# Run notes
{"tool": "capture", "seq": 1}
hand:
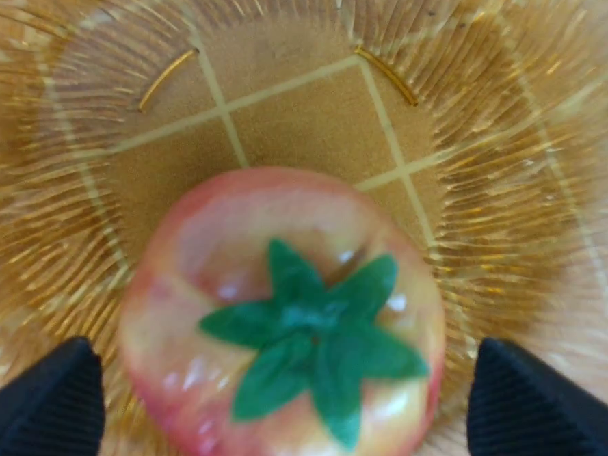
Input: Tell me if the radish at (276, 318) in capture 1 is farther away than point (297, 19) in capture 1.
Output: no
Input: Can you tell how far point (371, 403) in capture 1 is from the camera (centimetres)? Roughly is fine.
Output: 12cm
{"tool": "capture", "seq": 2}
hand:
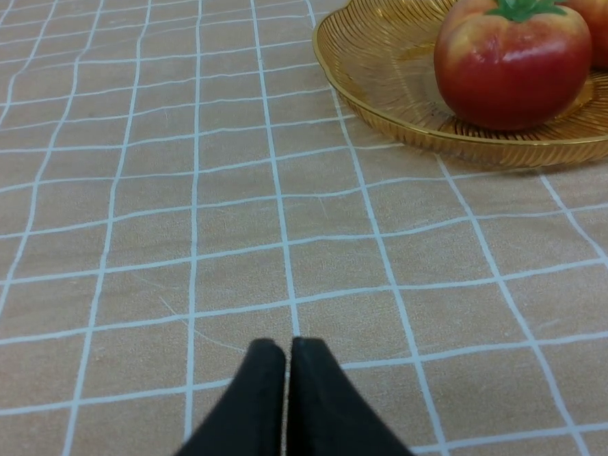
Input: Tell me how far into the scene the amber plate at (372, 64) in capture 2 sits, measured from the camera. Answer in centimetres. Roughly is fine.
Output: 44cm
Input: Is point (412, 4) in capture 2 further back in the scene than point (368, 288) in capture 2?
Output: yes
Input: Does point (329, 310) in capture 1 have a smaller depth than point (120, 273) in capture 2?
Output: yes
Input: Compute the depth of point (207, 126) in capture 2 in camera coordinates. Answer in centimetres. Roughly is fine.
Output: 41cm
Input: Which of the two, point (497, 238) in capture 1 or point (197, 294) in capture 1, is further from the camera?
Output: point (497, 238) in capture 1
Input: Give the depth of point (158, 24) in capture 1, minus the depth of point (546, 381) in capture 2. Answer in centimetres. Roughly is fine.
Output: -7cm
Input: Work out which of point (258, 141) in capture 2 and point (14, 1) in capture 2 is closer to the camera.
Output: point (258, 141) in capture 2
